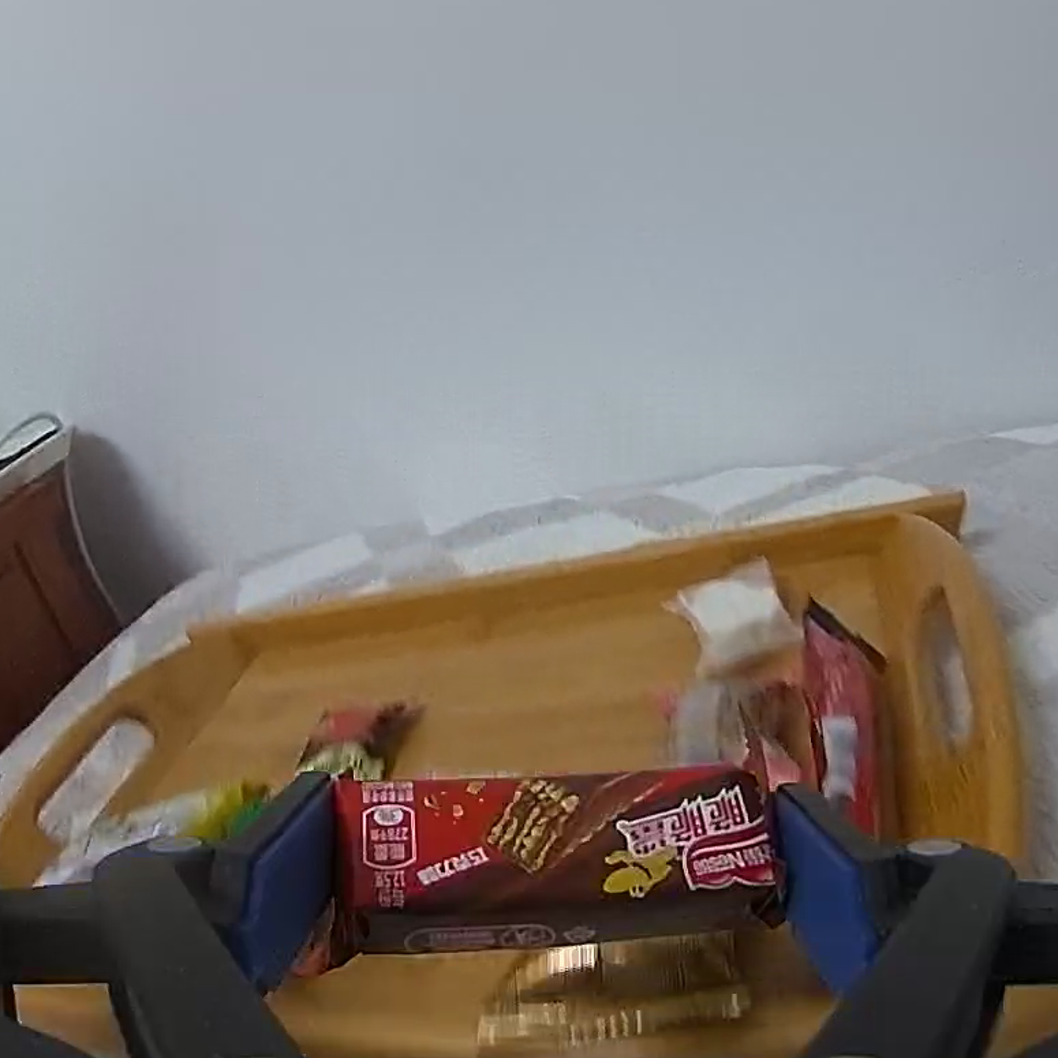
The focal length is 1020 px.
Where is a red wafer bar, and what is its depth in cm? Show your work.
Pixel: (556, 856)
Opposite edges: (335, 874), (773, 830)
Span in the image = sqrt((773 - 335)^2 + (874 - 830)^2) = 440 px
Real span: about 6.0 cm
Depth = focal length * real span / span in the image = 1020 * 6.0 / 440 = 13.9 cm
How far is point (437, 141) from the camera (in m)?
0.57
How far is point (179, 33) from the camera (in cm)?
57.0
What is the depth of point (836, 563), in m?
0.41
